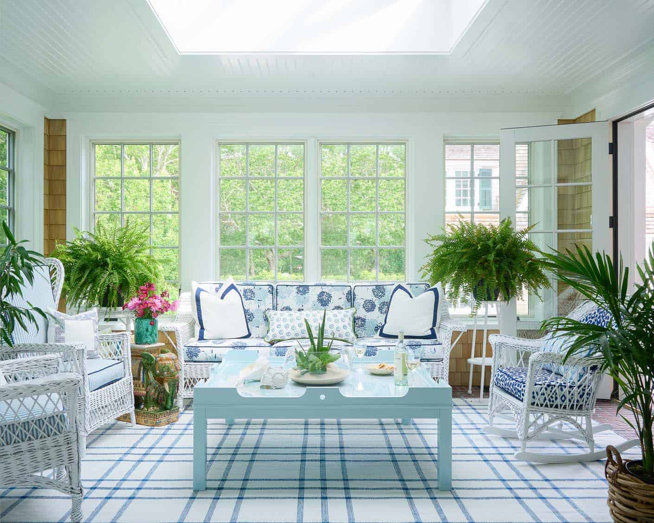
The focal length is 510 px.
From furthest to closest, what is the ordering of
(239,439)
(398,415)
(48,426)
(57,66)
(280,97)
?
1. (280,97)
2. (57,66)
3. (239,439)
4. (398,415)
5. (48,426)

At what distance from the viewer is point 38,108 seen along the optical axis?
4559 mm

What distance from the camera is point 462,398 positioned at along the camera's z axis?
4348 mm

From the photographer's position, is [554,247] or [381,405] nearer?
[381,405]

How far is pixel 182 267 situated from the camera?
4.84m

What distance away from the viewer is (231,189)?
495cm

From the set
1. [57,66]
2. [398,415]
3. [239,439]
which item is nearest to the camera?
[398,415]

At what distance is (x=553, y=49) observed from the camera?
3.70m

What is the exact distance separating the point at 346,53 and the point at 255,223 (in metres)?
1.86

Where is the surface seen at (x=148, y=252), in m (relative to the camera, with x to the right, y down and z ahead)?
(-1.70, -0.08, 4.88)

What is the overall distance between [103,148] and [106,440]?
289 cm

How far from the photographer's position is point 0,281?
2.44 m

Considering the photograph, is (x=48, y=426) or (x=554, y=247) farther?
(x=554, y=247)

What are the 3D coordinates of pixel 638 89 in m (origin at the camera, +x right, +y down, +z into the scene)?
(2.28, -1.26, 3.75)

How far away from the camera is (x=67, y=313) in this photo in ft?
15.2

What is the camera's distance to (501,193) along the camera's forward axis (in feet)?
14.2

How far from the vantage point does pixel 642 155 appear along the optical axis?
4.12 m

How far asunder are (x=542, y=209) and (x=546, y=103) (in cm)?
120

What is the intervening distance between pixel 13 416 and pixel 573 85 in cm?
472

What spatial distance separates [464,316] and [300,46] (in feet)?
9.41

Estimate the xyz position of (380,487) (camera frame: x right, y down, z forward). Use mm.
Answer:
(266, 1132, 2570)

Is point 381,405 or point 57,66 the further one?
point 57,66

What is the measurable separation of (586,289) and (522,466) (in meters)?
1.16
